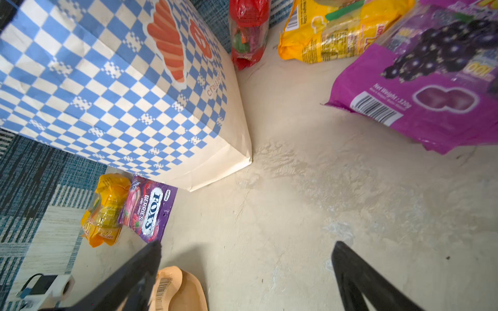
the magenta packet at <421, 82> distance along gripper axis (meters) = 0.115
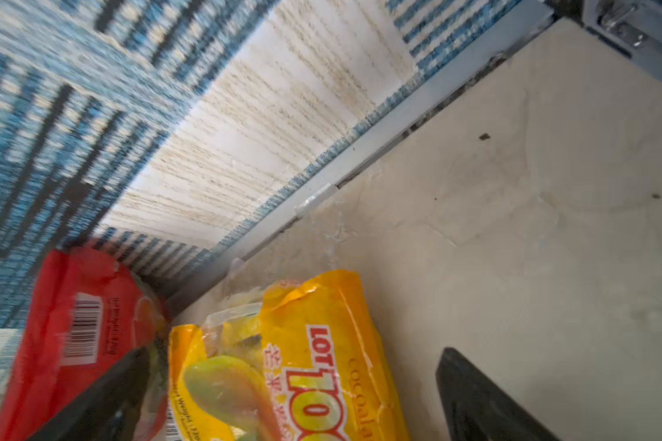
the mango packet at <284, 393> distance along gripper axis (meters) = 0.032
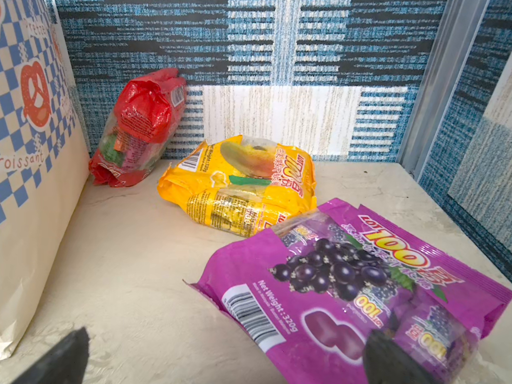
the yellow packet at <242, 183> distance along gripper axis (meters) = 0.232
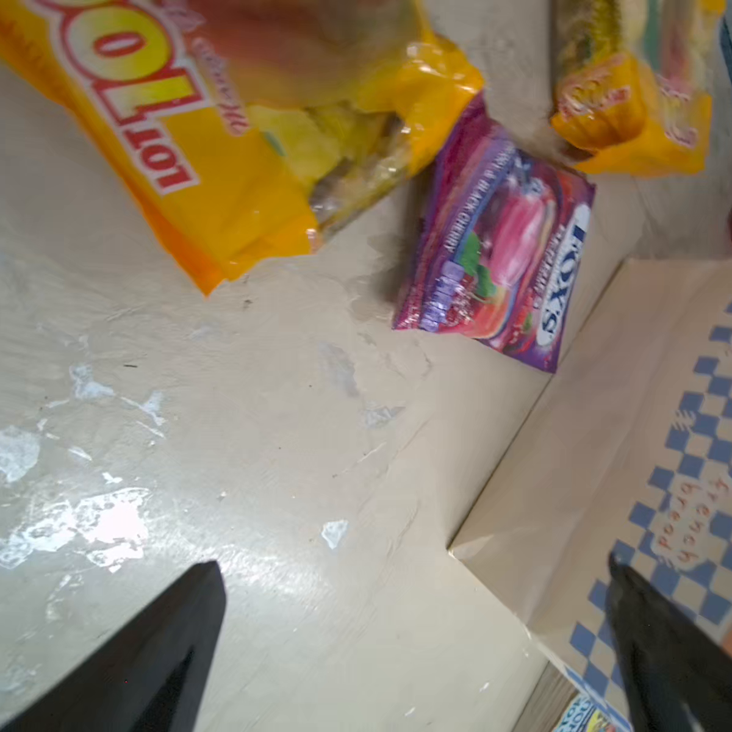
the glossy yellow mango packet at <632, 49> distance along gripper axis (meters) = 0.230
